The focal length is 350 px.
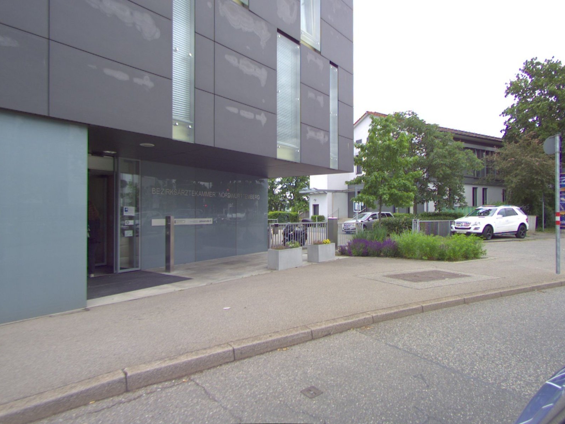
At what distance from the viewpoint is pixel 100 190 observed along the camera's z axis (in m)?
9.96

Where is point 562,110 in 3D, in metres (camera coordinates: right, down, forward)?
(20.71, -7.24, 26.34)

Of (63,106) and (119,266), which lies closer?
(63,106)

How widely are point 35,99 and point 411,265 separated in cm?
835

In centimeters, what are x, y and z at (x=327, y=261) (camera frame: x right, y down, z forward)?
(129, 138, 1025)

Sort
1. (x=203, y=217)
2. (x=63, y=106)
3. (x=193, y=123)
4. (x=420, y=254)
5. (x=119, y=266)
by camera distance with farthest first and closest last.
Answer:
1. (x=420, y=254)
2. (x=203, y=217)
3. (x=119, y=266)
4. (x=193, y=123)
5. (x=63, y=106)

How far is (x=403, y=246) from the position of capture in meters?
11.3

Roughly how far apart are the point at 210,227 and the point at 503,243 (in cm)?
1347

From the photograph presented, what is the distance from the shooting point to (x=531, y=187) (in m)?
24.3

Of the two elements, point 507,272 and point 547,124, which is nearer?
point 507,272

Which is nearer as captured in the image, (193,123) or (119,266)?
(193,123)

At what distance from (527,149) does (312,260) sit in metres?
23.0

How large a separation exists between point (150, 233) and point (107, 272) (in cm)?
137

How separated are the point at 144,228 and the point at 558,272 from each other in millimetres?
9629

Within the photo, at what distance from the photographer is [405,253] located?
11374 millimetres

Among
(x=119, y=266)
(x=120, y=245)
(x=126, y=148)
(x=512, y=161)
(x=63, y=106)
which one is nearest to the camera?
(x=63, y=106)

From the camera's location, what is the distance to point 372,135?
13.5m

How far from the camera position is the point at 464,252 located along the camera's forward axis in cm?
1161

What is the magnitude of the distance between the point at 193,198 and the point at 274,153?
3220 mm

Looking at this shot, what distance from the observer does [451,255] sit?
1097cm

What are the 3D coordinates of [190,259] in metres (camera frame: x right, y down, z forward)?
(-2.73, 1.36, 10.37)

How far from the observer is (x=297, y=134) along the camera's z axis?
9.62 meters

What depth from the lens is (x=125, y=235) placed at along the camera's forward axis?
8.60m
